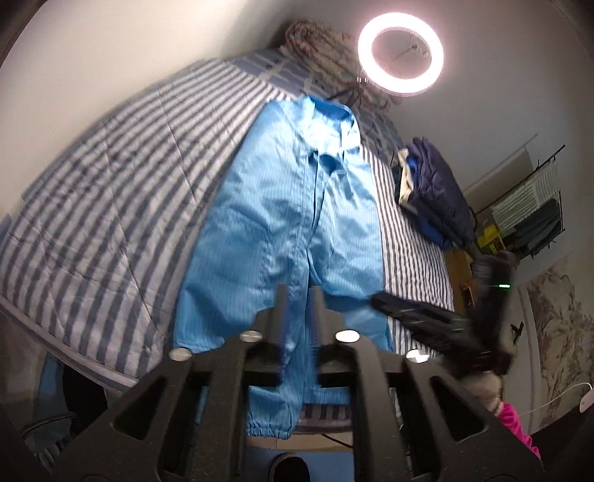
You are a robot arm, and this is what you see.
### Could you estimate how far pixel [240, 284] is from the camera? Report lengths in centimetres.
about 25.6 cm

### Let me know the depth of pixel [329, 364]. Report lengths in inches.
about 2.7 in

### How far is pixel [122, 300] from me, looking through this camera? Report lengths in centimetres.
about 17.5 cm

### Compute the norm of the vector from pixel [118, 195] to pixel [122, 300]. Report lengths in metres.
about 0.129 m

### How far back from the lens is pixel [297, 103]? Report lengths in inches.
about 21.6 in

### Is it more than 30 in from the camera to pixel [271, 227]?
nope

